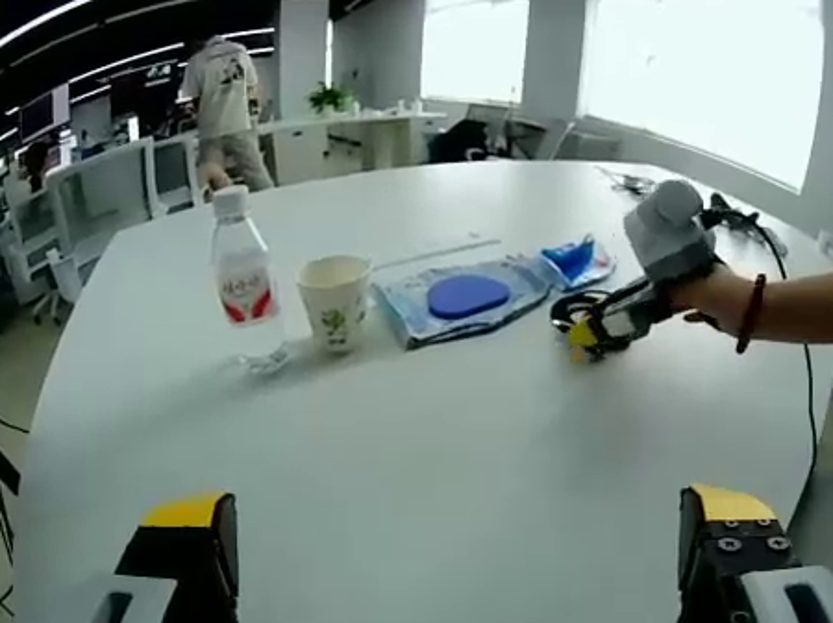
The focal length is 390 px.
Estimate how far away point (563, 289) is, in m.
0.506
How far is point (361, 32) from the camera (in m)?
4.576
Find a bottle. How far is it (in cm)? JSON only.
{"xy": [241, 257], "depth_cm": 28.6}
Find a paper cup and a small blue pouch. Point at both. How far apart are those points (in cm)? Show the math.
Paper cup: at (335, 307), depth ≈ 34.6 cm
Small blue pouch: at (404, 298), depth ≈ 45.3 cm
Gap across the image ≈ 5.4 cm
Depth gap = 45.3 - 34.6 = 10.7 cm
Straight-line distance = √(gap across the image² + depth gap²) = √(5.4² + 10.7²) = 12.0 cm
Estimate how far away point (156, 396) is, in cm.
31.0
